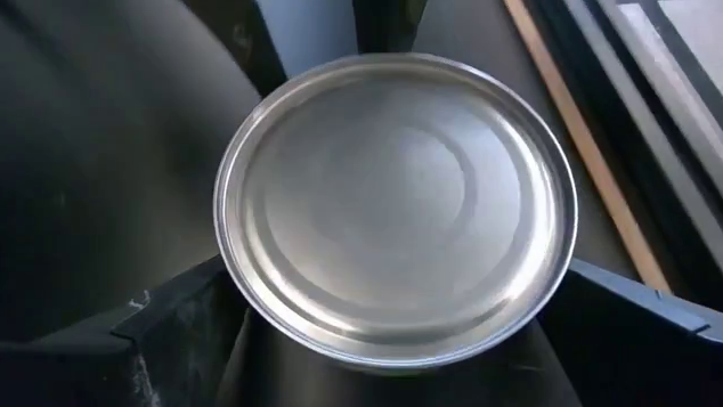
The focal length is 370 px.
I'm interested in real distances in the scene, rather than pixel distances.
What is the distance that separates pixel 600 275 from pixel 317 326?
6.4cm

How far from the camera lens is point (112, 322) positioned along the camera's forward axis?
0.204ft

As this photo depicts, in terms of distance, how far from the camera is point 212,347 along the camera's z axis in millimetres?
82

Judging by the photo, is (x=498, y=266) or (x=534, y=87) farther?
(x=534, y=87)

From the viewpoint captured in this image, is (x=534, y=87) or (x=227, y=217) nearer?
(x=227, y=217)

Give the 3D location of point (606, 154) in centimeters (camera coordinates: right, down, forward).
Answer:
(9.4, -1.9, 14.0)

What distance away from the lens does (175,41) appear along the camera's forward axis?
0.573 feet

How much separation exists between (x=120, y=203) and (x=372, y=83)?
106 millimetres

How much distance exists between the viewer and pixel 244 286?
0.083 meters

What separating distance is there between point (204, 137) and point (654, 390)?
0.510 ft

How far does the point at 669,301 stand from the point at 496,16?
15.3 centimetres

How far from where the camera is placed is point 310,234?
0.293ft

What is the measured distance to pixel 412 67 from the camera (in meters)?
0.100

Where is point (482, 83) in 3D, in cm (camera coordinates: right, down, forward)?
(3.2, -3.2, 9.8)

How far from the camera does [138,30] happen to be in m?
0.179

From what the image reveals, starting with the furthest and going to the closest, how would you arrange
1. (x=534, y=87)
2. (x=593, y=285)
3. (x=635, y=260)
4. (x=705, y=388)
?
(x=534, y=87), (x=635, y=260), (x=593, y=285), (x=705, y=388)

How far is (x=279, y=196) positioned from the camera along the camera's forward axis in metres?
0.092

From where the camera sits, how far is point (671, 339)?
61 mm

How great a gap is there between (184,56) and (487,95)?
0.466ft

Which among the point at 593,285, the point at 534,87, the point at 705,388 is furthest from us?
the point at 534,87

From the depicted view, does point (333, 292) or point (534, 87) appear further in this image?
point (534, 87)

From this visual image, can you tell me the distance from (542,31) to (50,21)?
240 millimetres

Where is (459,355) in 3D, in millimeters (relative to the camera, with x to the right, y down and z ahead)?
(20, 32, 77)
